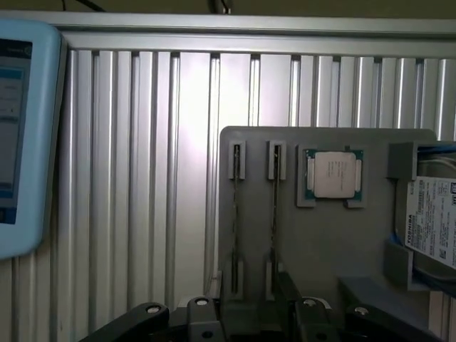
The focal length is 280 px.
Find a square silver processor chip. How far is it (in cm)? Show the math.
Pixel: (333, 171)
Edge pixels: (307, 175), (360, 175)
Apparent span = 360 - 307 = 53 px
True span ~ 4.8 cm
Depth = focal length * true span / apparent span = 280 * 4.8 / 53 = 25.4 cm
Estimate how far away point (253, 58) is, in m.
0.279
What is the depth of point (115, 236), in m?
0.284
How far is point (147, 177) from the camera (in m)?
0.281
